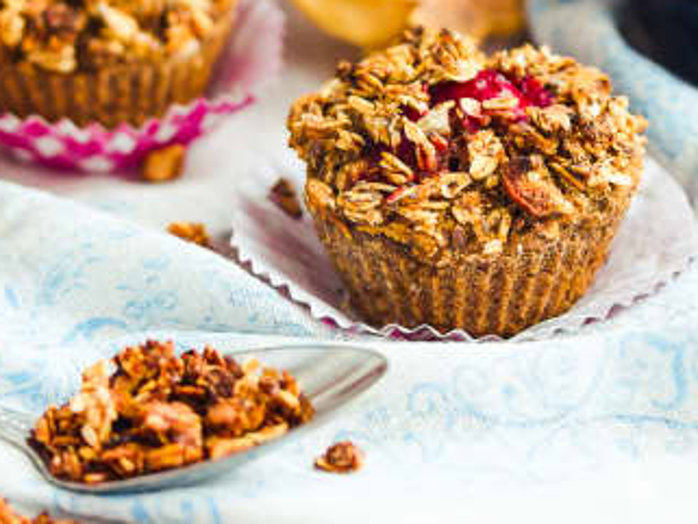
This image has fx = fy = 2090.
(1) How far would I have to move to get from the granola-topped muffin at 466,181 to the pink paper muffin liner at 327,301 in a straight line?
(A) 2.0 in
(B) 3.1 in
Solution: A
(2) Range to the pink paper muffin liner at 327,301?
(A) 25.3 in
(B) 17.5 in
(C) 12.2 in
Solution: B
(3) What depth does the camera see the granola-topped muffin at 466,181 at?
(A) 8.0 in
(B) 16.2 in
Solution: B
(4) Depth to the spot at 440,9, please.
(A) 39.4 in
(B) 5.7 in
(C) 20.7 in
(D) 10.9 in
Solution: C
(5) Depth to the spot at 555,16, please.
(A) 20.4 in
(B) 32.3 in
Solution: A
